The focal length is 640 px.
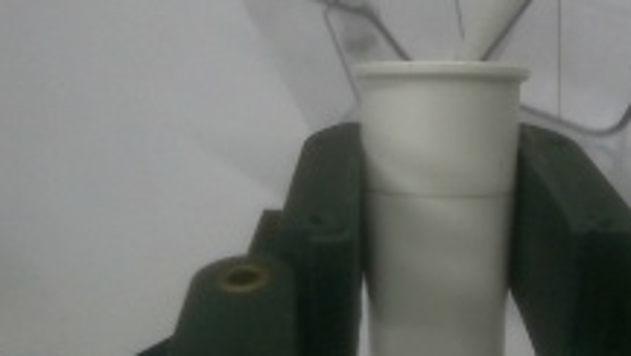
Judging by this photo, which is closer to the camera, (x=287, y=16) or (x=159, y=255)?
(x=287, y=16)

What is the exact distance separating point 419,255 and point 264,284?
19 mm

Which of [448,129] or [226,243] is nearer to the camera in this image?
[448,129]

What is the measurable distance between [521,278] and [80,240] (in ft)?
0.792

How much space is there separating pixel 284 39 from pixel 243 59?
0.390ft

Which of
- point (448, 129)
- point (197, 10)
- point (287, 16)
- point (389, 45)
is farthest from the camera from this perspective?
point (197, 10)

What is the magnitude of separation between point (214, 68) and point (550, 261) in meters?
0.272

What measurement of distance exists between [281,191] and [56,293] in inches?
3.96

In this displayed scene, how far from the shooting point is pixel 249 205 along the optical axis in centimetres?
27.1

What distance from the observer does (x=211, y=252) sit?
264 millimetres

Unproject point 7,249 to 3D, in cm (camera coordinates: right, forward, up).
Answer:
(-13.5, 29.7, -3.1)

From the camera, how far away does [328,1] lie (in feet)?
0.563

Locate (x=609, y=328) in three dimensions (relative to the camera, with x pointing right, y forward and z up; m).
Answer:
(0.033, 0.070, -0.017)

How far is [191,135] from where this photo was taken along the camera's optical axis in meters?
0.303

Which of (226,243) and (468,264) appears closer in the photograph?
(468,264)

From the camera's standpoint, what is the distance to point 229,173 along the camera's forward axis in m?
0.284

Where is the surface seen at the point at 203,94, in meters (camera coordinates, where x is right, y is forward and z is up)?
(-0.054, 0.317, 0.041)

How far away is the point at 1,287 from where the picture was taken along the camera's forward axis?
286mm

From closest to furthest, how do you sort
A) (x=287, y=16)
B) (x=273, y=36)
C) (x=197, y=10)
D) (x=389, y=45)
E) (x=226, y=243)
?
1. (x=389, y=45)
2. (x=287, y=16)
3. (x=273, y=36)
4. (x=226, y=243)
5. (x=197, y=10)

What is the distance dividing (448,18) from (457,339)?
17.0cm

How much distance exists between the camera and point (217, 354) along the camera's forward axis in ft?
0.196

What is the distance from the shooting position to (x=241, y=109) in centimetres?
30.4

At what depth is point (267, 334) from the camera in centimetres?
6.2
